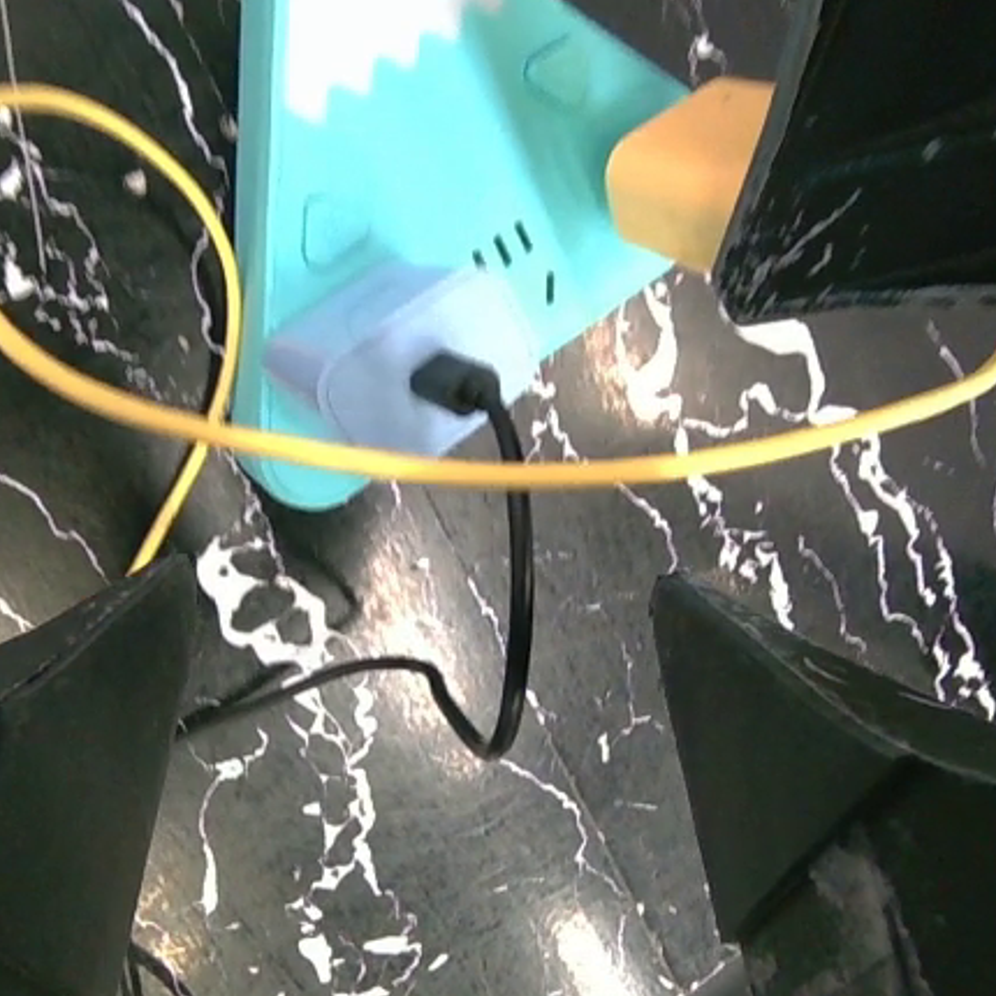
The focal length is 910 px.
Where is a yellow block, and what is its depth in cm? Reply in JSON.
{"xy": [677, 174], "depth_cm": 18.2}
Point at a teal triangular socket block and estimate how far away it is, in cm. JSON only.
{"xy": [434, 112], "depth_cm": 19.6}
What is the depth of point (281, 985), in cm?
24.5
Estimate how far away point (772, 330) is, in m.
0.276
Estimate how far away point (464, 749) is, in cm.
25.6
